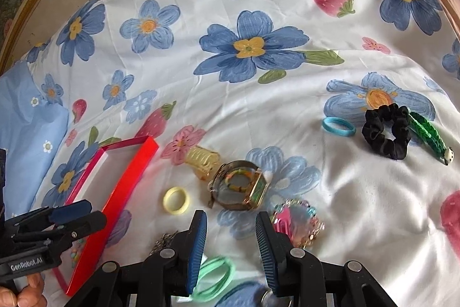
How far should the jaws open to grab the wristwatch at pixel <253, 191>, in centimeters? 6.6 cm
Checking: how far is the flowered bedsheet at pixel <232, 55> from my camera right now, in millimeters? 430 mm
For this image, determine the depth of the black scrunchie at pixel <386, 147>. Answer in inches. 5.9 in
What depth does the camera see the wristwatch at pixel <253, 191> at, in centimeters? 18.7 cm
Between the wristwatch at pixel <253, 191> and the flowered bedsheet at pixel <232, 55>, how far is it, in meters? 0.384 m
